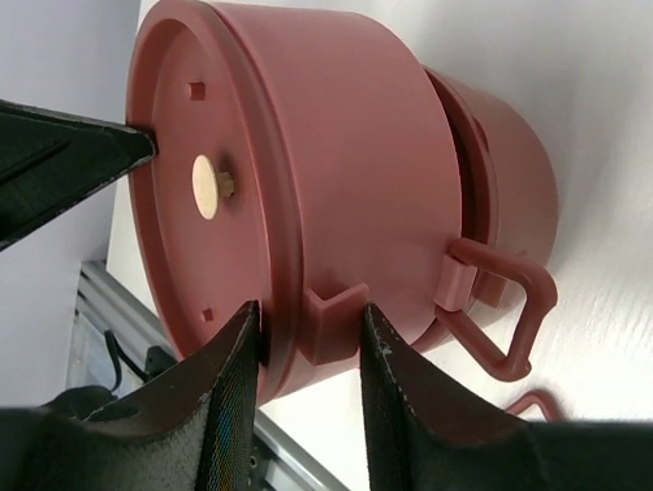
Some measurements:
[request] how far is it the surface at (x=596, y=194) to the surface at (x=407, y=59)
Tell me briefly.
[reply] Roughly 0.145 m.
[request] What depth does the camera see the surface at (x=195, y=7) at? Tell me briefly.
[reply] About 0.142 m.
[request] Could you estimate how far the surface at (x=63, y=133) is from the camera? Tell me briefly.
[reply] Roughly 0.209 m.
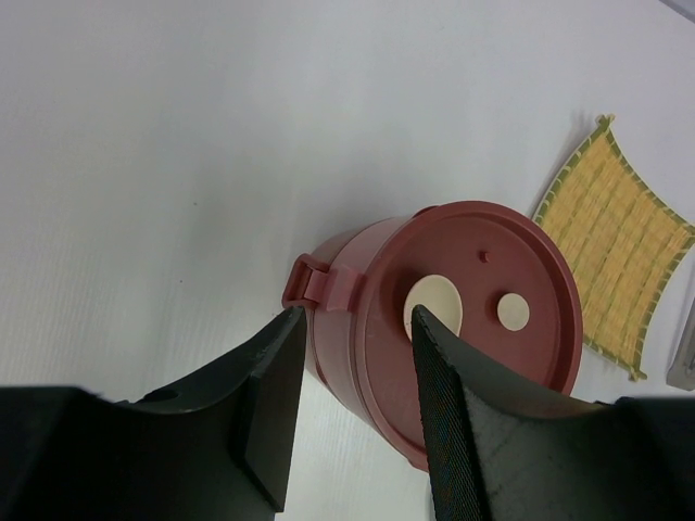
[request] how far is it the surface at (x=659, y=189) to the surface at (x=471, y=192)
Tell me briefly.
[reply] Roughly 0.290 m.
[request] What depth does the camera see the surface at (x=659, y=189) at? Tell me briefly.
[reply] About 0.531 m.
[request] Could you estimate how far the surface at (x=357, y=485) is from the camera? Tell me briefly.
[reply] Roughly 0.375 m.
